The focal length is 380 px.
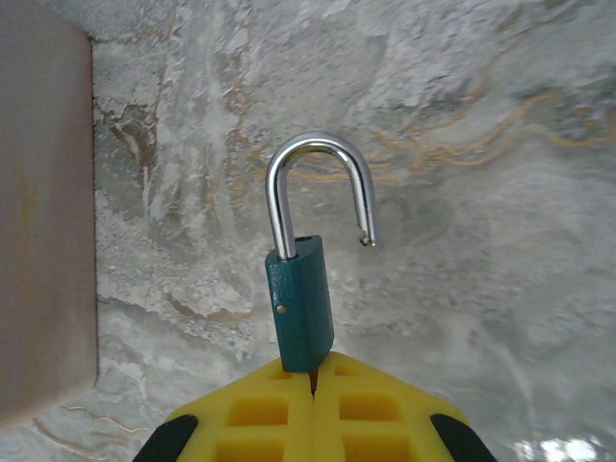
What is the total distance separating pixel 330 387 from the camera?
7.3 centimetres

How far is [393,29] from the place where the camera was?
13.1 cm

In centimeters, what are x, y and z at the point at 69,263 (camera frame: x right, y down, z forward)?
(-10.3, 1.4, 16.0)

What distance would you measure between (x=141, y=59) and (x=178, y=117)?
3.4cm

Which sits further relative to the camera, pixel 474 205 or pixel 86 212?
pixel 86 212

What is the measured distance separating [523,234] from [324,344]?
0.252ft

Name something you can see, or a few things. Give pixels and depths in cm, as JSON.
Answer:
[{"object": "pink box", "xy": [43, 221], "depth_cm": 14.8}, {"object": "shackle", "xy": [317, 140], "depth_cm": 7.6}, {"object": "padlock", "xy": [299, 302], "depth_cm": 7.7}, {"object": "marble table", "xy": [482, 240], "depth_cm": 12.2}]

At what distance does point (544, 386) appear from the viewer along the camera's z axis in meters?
0.116

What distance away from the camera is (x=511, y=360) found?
11.9 cm

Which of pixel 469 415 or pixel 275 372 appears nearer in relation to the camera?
pixel 275 372

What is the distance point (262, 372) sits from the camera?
3.18 inches

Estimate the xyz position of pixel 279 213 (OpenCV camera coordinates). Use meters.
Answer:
(-0.006, -0.004, 0.078)

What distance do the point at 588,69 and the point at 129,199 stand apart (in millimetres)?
177

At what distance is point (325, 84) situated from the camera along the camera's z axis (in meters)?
0.139

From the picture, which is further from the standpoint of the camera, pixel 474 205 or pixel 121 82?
pixel 121 82

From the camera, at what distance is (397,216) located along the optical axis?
130mm

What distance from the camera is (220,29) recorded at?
0.501 ft

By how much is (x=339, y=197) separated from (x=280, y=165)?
0.062 metres
